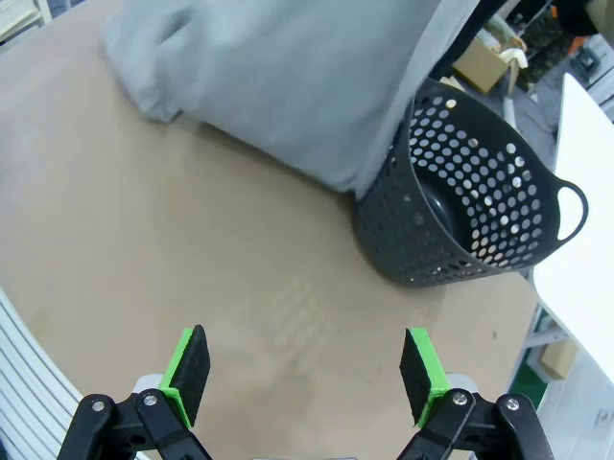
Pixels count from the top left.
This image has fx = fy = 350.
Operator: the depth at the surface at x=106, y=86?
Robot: 19.5 inches
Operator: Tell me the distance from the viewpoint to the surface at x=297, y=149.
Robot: 17.1 inches
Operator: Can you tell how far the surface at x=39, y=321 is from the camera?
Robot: 13.8 inches
